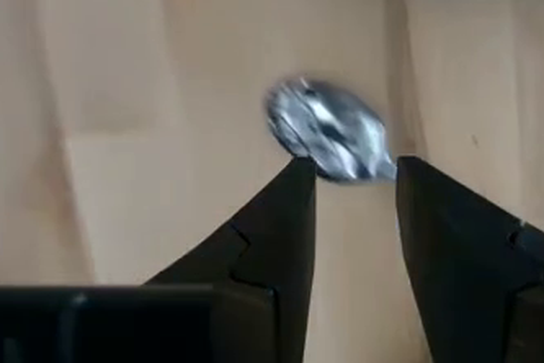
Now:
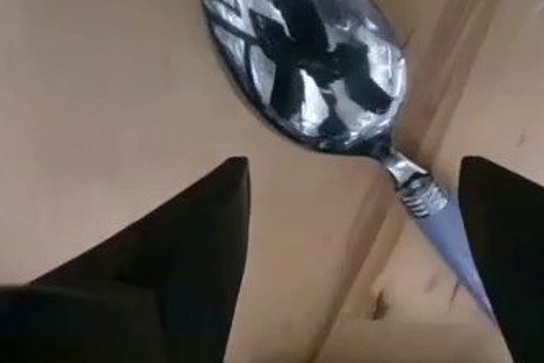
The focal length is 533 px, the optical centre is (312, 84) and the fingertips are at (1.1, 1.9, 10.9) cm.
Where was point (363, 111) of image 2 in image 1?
[372, 156]
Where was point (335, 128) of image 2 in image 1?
[363, 170]
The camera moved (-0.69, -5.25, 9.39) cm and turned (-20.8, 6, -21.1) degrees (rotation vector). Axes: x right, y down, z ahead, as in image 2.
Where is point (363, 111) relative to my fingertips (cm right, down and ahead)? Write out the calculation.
Match in image 1: (372, 156)
Lens distortion: small
Without the rotation = (372, 156) rotated by (20.8, -6, 21.1) degrees = (323, -29)
Parallax in y = -29 − 111 = -140 px
Pixels from centre = -29 − 84 = -113 px
Depth = (focal length × move down − pixels from centre × move ahead) ÷ parallax = (533 × (-5.25) − (-113) × 9.39) ÷ (-140) = (-2798.25 − (-1061.07)) ÷ (-140) = -1737.18 ÷ (-140) = 12.4 cm
Right of the camera = (x − centre x) × depth ÷ focal length = (363 − 312) × 12.4 ÷ 533 = 1.2 cm
Down from the camera = (y − centre y) × depth ÷ focal length = (111 − 84) × 12.4 ÷ 533 = 0.6 cm
Offset = (right, down, depth) − fingertips = (1.2, 0.6, 12.4) − (1.1, 1.9, 10.9) = (0.1, -1.3, 1.5) cm
Between the fingers? no
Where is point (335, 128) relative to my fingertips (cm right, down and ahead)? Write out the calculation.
Match in image 1: (363, 170)
Lens distortion: small
Without the rotation = (363, 170) rotated by (20.8, -6, 21.1) degrees = (309, -19)
Parallax in y = -19 − 128 = -147 px
Pixels from centre = -19 − 84 = -103 px
Depth = (focal length × move down − pixels from centre × move ahead) ÷ parallax = (533 × (-5.25) − (-103) × 9.39) ÷ (-147) = (-2798.25 − (-967.17)) ÷ (-147) = -1831.08 ÷ (-147) = 12.5 cm
Right of the camera = (x − centre x) × depth ÷ focal length = (335 − 312) × 12.5 ÷ 533 = 0.5 cm
Down from the camera = (y − centre y) × depth ÷ focal length = (128 − 84) × 12.5 ÷ 533 = 1.0 cm
Offset = (right, down, depth) − fingertips = (0.5, 1.0, 12.5) − (1.1, 1.9, 10.9) = (-0.6, -0.9, 1.6) cm
Between the fingers? no
